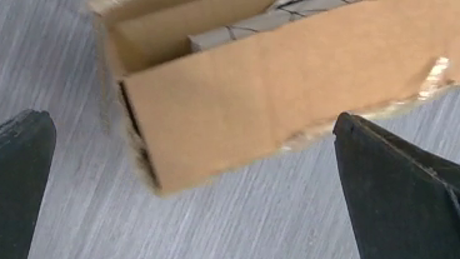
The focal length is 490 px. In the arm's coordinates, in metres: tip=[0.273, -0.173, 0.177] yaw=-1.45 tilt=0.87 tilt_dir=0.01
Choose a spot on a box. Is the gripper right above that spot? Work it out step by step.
Box: at (211, 110)
Spot straight below the gripper: (171, 99)
Error right in the picture ≈ 0.019 m
Error up in the picture ≈ -0.006 m
Picture right, in the arm's axes = (cos(yaw), sin(yaw)) = (cos(-1.45), sin(-1.45)) = (0.121, -0.993)
Picture up, in the arm's axes = (-sin(yaw), cos(yaw)) = (0.993, 0.121)
Move = error right * picture right + error up * picture up = 0.019 * (0.121, -0.993) + (-0.006) * (0.993, 0.121) = (-0.004, -0.020) m
Target = tip + move = (0.273, -0.173) + (-0.004, -0.020) = (0.269, -0.193) m
Distance to move = sqrt((-0.004)^2 + (-0.020)^2) = 0.02040 m
Lined up (within 0.02 m)? 0.02040 >= 0.02, so no
